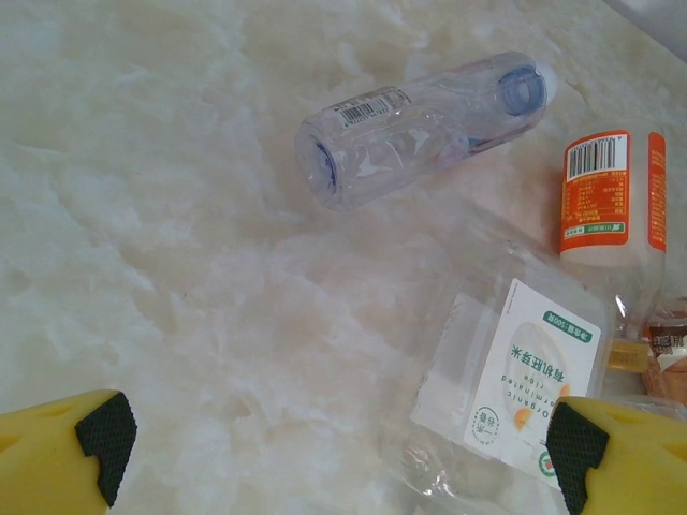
Not the pixel distance, the real one: how far is the orange-labelled bottle at pixel [611, 193] from the blue cap at pixel [523, 91]?
(1) 8.4 cm
(2) 5.5 cm
1
The white label at pixel [531, 380] nearer to the lens than the orange-labelled bottle at pixel [611, 193]?
(1) Yes
(2) No
1
Compute the depth of the blue cap at pixel [523, 91] in camera coordinates.
(1) 27.0 cm
(2) 16.3 cm
1
Checking: how far is the point at [478, 406] from my camera right now?
(1) 37.5 cm
(2) 71.6 cm
(3) 10.3 cm
(4) 19.7 cm
4
